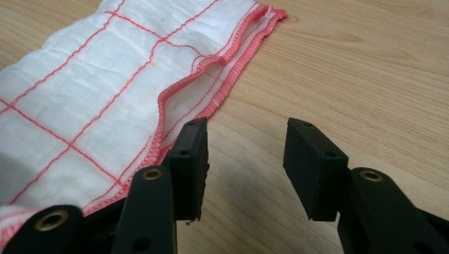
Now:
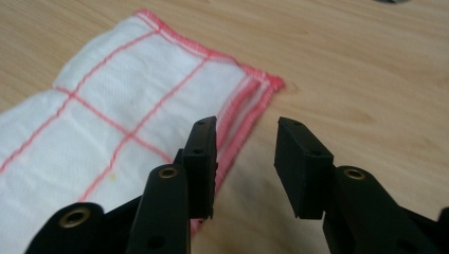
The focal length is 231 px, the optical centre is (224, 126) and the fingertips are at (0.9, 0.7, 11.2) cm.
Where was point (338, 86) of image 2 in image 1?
[332, 17]
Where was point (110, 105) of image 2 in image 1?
[146, 18]
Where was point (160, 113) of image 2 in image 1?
[185, 30]
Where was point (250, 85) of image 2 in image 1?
[259, 8]
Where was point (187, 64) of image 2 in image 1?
out of view
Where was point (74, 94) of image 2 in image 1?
[116, 13]
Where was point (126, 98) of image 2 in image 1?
[158, 16]
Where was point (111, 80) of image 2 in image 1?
[145, 3]
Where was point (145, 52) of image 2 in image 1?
out of view
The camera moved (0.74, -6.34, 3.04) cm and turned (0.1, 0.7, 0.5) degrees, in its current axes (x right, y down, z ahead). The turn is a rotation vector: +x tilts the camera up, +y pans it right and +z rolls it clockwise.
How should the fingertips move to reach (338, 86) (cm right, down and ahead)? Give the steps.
Same point in image 1: (332, 17)
Lens distortion: small
Without the rotation = (332, 17) rotated by (-0.1, -0.7, -0.5) degrees = (328, 17)
Shift in y = 17 - 86 = -69 px
Pixels from centre = 17 - 126 = -109 px
Depth = (focal length * move down - pixels from centre * move ahead) / shift = (231 * (-6.34) - (-109) * 3.04) / (-69) = (-1464.54 - (-331.36)) / (-69) = -1133.18 / (-69) = 16.4 cm
Right of the camera = (x - centre x) * depth / focal length = (338 - 224) * 16.4 / 231 = 8.1 cm
Down from the camera = (y - centre y) * depth / focal length = (86 - 126) * 16.4 / 231 = -2.8 cm
Offset = (right, down, depth) - fingertips = (8.1, -2.8, 16.4) - (0.9, 0.7, 11.2) = (7.2, -3.5, 5.2) cm
Between the fingers? no
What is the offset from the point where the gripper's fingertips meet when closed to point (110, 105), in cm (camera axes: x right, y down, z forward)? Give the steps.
Same point in image 1: (146, 18)
Lens distortion: small
Without the rotation = (146, 18) rotated by (-0.1, -0.7, -0.5) degrees = (142, 19)
Shift in y = 19 - 105 = -86 px
Pixels from centre = 19 - 126 = -107 px
Depth = (focal length * move down - pixels from centre * move ahead) / shift = (231 * (-6.34) - (-107) * 3.04) / (-86) = (-1464.54 - (-325.28)) / (-86) = -1139.26 / (-86) = 13.2 cm
Right of the camera = (x - centre x) * depth / focal length = (110 - 224) * 13.2 / 231 = -6.5 cm
Down from the camera = (y - centre y) * depth / focal length = (105 - 126) * 13.2 / 231 = -1.2 cm
Offset = (right, down, depth) - fingertips = (-6.5, -1.2, 13.2) - (0.9, 0.7, 11.2) = (-7.4, -1.9, 2.0) cm
Between the fingers? no
